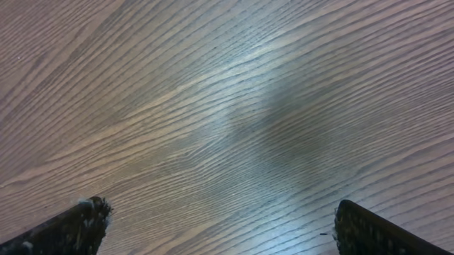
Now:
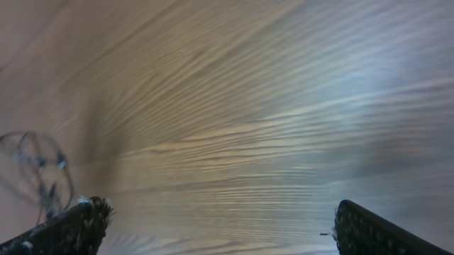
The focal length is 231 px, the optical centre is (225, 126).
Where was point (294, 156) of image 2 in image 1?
[165, 146]
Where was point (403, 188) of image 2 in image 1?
[256, 149]
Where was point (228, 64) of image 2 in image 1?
[75, 66]
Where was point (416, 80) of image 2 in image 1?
[242, 54]
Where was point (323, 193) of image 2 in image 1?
[198, 173]
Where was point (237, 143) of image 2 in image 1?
[108, 148]
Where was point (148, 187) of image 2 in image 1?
[21, 227]
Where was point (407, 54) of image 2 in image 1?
[230, 33]
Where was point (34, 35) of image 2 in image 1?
out of view
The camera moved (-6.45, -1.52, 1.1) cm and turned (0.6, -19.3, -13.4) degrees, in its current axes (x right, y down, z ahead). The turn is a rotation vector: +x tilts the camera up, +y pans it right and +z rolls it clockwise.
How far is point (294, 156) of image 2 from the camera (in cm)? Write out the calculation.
In image 1: (165, 146)
Lens distortion: small
Without the rotation = (165, 146) rotated by (-0.6, 19.3, 13.4) degrees = (240, 143)
Disparity in x = 240 - 294 = -54 px
Pixels from centre = 240 - 225 = 15 px
Depth = (focal length × move right - pixels from centre × move ahead) / disparity = (231 × (-6.45) - 15 × 1.1) / (-54) = (-1489.95 - 16.5) / (-54) = -1506.45 / (-54) = 27.9 cm
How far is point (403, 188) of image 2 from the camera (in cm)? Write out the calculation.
In image 1: (256, 149)
Lens distortion: small
Without the rotation = (256, 149) rotated by (-0.6, 19.3, 13.4) degrees = (334, 171)
Disparity in x = 334 - 403 = -69 px
Pixels from centre = 334 - 225 = 109 px
Depth = (focal length × move right - pixels from centre × move ahead) / disparity = (231 × (-6.45) - 109 × 1.1) / (-69) = (-1489.95 - 119.9) / (-69) = -1609.85 / (-69) = 23.3 cm
